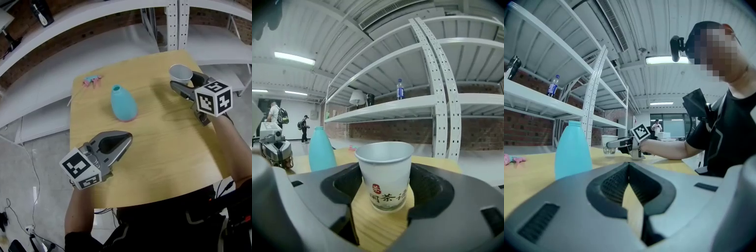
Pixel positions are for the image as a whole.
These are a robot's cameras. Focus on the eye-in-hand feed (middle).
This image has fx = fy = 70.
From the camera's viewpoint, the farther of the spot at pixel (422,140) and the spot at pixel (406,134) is the spot at pixel (406,134).
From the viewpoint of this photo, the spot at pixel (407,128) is 39.0 in away.
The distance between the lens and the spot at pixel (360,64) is 37.2 in.
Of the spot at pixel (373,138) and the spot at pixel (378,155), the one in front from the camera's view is the spot at pixel (378,155).
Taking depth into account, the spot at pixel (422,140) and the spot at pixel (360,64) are 55.9 in apart.
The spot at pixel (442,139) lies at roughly 9.9 in from the camera.
